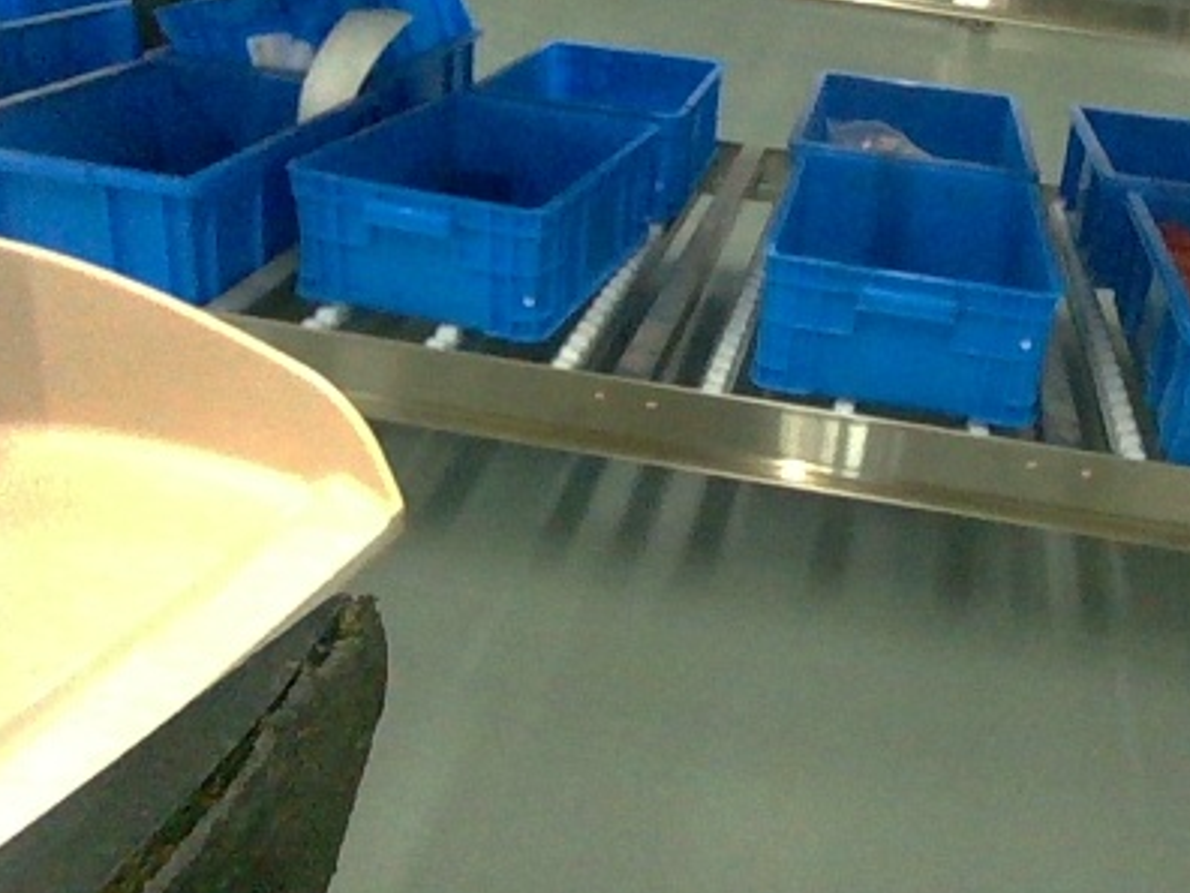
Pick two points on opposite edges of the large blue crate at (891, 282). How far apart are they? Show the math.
Actual size: about 30.8 cm
Opposite edges: (768, 263), (1056, 308)
Apparent size = sqrt((1056 - 768)^2 + (308 - 263)^2) = 291 px
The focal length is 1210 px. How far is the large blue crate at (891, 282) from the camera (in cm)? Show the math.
Distance = focal length * actual size / apparent size = 1210 * 30.8 / 291 = 128.1 cm
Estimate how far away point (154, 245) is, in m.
1.337
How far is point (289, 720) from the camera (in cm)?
8.4
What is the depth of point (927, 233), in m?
1.691
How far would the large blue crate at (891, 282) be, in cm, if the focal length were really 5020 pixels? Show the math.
Distance = focal length * actual size / apparent size = 5020 * 30.8 / 291 = 531.3 cm
